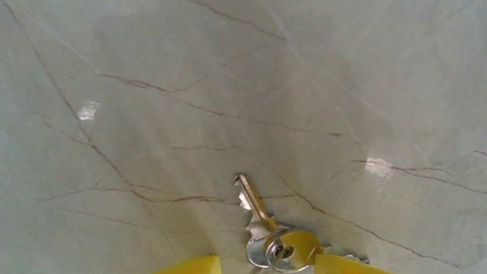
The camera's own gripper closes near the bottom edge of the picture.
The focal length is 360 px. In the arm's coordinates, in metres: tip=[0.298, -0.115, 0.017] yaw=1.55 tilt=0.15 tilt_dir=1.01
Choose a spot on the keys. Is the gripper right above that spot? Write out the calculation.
Keys: at (279, 247)
Going straight down, the gripper lands at: (267, 269)
Gap right in the image ≈ 0.003 m
Gap up in the image ≈ 0.009 m
Image right, in the arm's axes = (cos(yaw), sin(yaw)) = (cos(1.55), sin(1.55)) = (0.021, 1.000)
Image up, in the arm's axes = (-sin(yaw), cos(yaw)) = (-1.000, 0.021)
Move = gap right · image right + gap up · image up = 0.003 · (0.021, 1.000) + 0.009 · (-1.000, 0.021) = (-0.009, 0.003) m
Goal = tip + move = (0.298, -0.115) + (-0.009, 0.003) = (0.289, -0.112) m
Distance to move = √((-0.009)² + 0.003²) = 0.009 m
Lined up (within 0.02 m)? 0.009 < 0.02, so yes
